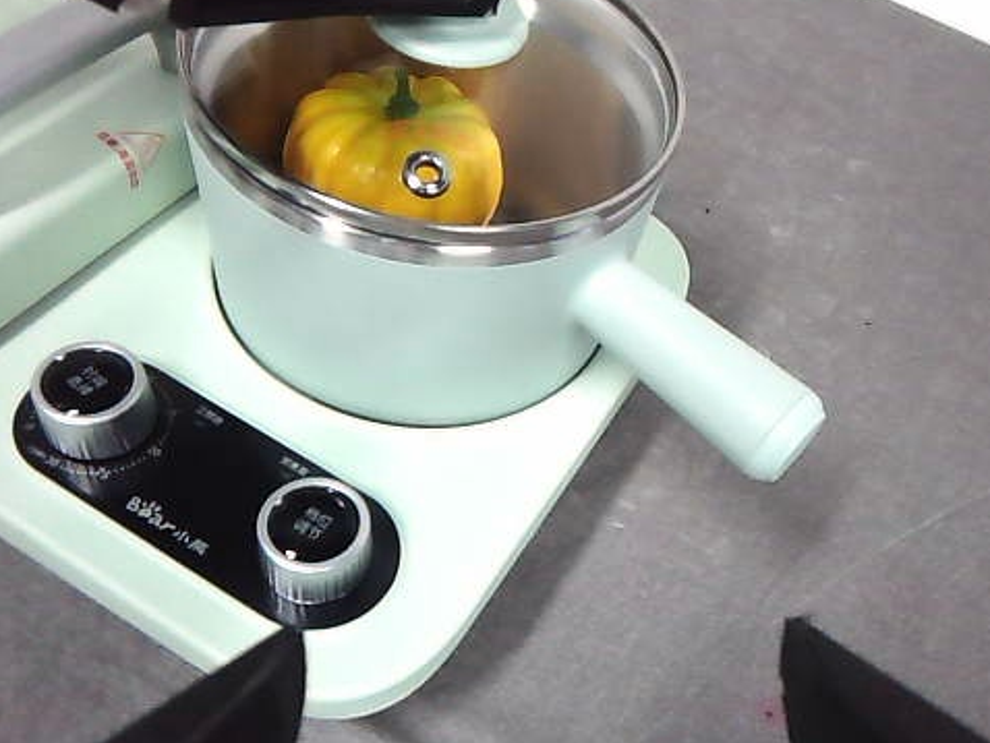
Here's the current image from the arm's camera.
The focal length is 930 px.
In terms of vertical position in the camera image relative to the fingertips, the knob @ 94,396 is further up.
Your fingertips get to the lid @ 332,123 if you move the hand 7.4 cm to the left, 5.3 cm up and 24.4 cm forward.
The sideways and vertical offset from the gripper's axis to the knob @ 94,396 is 13.7 cm to the left and 2.2 cm down.
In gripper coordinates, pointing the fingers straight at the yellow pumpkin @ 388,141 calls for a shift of 5.4 cm to the left and 4.8 cm up.
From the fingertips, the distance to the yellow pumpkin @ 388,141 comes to 25.1 cm.
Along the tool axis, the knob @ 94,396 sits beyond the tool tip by 16.6 cm.
